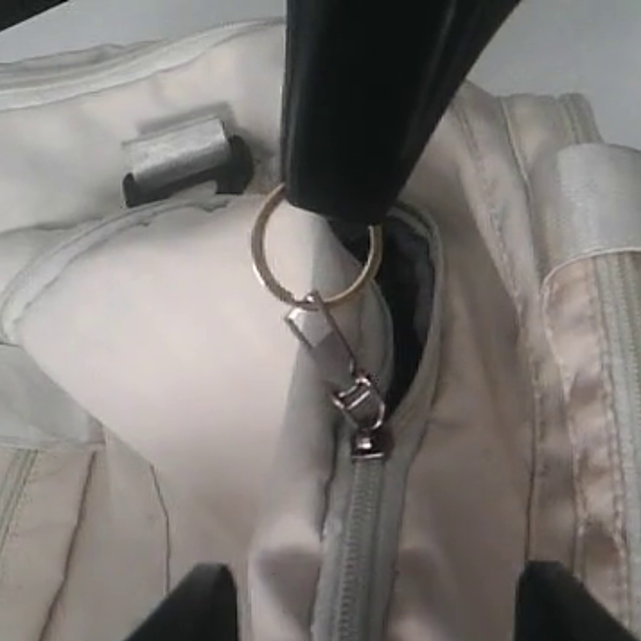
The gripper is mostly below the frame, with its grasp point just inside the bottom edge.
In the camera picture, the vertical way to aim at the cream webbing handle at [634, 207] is up.
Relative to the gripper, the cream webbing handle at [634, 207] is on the right.
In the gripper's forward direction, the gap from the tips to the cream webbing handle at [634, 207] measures 126 millimetres.
